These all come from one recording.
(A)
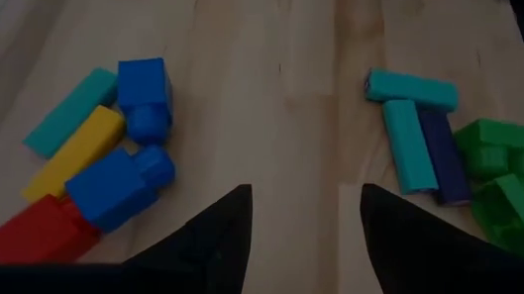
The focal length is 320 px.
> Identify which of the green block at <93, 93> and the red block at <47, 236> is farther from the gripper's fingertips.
The green block
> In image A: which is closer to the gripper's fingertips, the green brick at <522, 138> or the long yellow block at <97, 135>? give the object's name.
The long yellow block
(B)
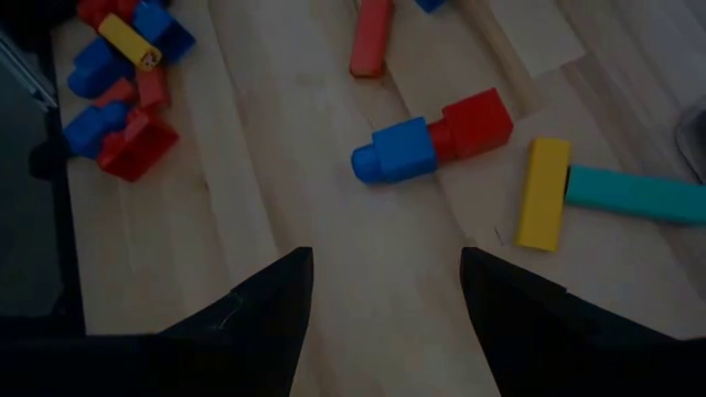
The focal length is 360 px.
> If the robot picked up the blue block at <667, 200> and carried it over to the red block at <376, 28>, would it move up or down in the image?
Up
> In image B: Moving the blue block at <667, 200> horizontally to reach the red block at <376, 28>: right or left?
Left
